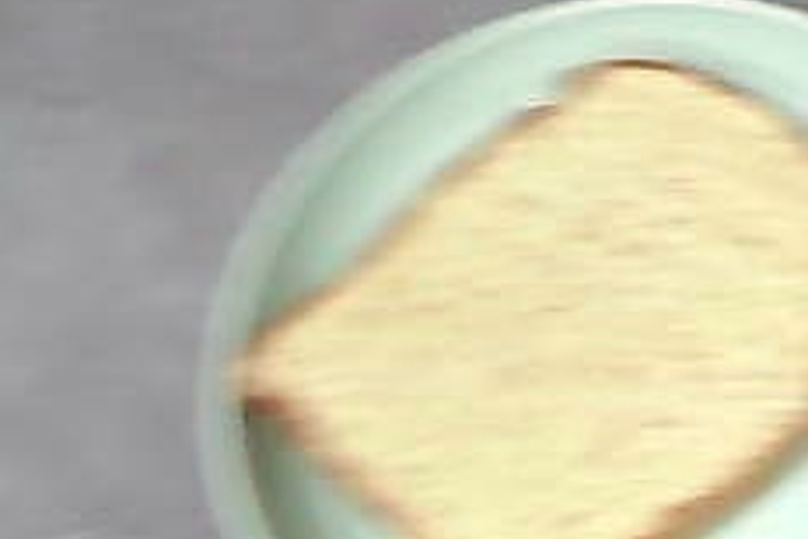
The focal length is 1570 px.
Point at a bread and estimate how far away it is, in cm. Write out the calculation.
Position in the image: (610, 320)
Edge pixels: (402, 528), (788, 123)
Span in the image = √((788 − 402)² + (528 − 123)²) = 559 px
Actual span ≈ 13.4 cm
Distance from the camera = focal length × actual span ÷ span in the image = 1570 × 13.4 ÷ 559 = 37.6 cm
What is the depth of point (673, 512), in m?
0.353
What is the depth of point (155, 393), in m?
0.437
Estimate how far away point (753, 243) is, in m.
0.370
